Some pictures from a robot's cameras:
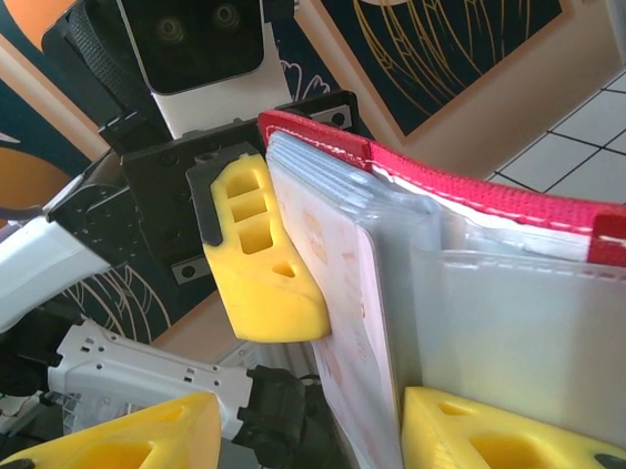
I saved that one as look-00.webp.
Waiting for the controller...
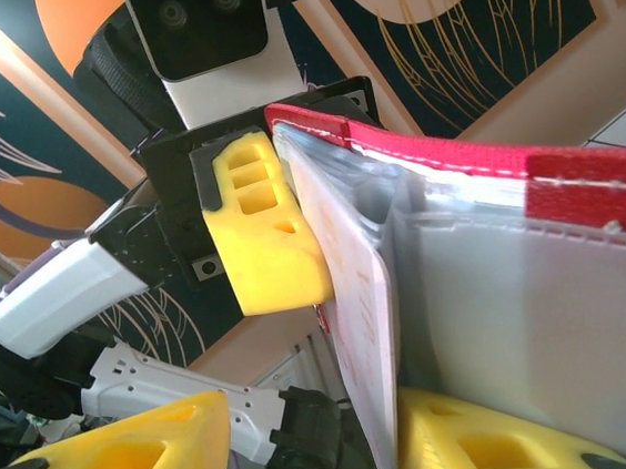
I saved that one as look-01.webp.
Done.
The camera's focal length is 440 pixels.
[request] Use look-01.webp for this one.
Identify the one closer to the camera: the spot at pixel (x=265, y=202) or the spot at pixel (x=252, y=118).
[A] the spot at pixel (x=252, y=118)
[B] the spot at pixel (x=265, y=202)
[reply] [B] the spot at pixel (x=265, y=202)
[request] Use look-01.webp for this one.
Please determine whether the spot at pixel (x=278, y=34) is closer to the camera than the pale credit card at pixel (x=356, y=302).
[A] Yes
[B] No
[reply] [B] No
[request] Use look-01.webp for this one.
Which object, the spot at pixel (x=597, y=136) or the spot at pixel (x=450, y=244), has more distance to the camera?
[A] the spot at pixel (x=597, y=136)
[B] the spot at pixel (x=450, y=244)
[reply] [A] the spot at pixel (x=597, y=136)
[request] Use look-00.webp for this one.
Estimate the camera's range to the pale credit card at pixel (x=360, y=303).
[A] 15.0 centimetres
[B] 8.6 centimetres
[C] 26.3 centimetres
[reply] [B] 8.6 centimetres
